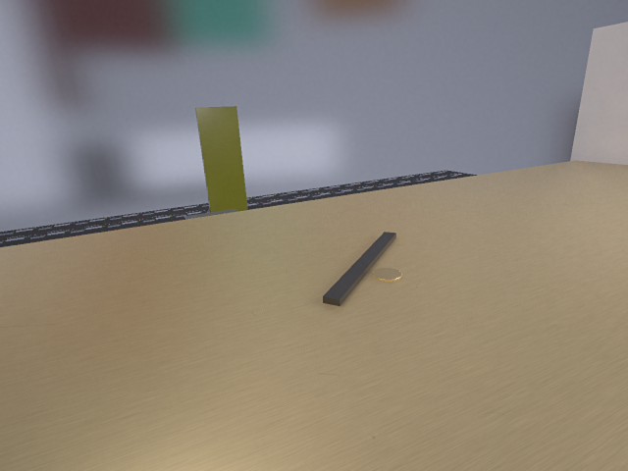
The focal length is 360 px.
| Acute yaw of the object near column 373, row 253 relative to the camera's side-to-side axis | 63° |
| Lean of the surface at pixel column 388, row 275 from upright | 88° |
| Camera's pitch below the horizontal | 19° |
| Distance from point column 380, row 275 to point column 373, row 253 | 4.2 centimetres |
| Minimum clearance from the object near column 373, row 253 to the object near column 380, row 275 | 0.5 centimetres |
